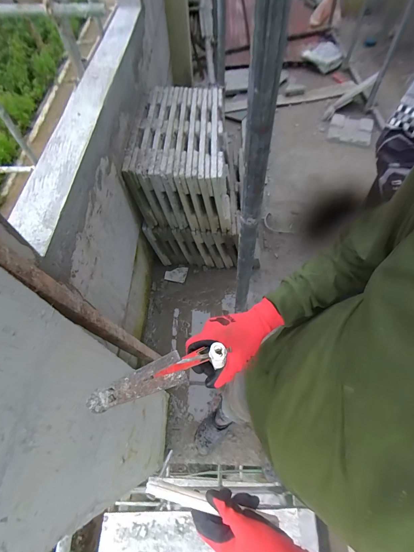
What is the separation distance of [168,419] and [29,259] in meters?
1.010

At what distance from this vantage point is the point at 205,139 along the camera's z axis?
1366mm

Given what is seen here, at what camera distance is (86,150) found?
86.8 cm

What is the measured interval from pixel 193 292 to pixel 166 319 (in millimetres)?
238

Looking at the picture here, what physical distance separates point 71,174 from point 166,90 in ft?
3.910

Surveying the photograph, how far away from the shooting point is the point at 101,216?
3.129 feet

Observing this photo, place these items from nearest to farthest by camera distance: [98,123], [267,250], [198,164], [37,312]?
[37,312] → [98,123] → [198,164] → [267,250]

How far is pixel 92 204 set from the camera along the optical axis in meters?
0.886

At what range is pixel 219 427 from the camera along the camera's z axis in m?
1.117

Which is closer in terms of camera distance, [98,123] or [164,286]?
[98,123]

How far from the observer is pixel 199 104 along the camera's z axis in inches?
61.07

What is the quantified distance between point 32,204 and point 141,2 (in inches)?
71.76

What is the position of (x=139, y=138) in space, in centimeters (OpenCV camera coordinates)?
(-34.1, -69.0, 136.4)

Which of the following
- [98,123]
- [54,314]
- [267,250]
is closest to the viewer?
[54,314]

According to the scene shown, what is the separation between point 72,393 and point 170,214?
3.665ft

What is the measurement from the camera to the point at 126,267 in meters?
1.225

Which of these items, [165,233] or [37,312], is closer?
[37,312]

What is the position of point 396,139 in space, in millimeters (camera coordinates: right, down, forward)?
(428, -306, 614)

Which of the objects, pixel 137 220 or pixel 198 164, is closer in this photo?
pixel 198 164

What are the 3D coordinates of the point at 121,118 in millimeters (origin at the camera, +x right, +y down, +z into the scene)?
(-399, -728, 1264)

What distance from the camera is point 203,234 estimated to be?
1.477 m

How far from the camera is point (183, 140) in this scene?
1.338 meters

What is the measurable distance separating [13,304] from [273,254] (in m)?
1.704
